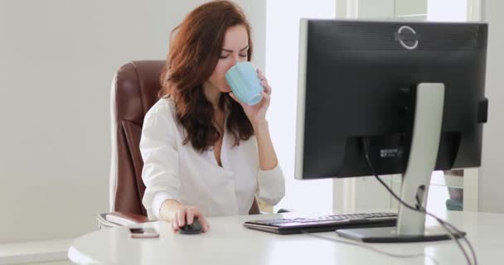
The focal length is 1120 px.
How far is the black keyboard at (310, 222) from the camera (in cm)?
270.5
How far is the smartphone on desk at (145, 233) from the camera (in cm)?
257.6
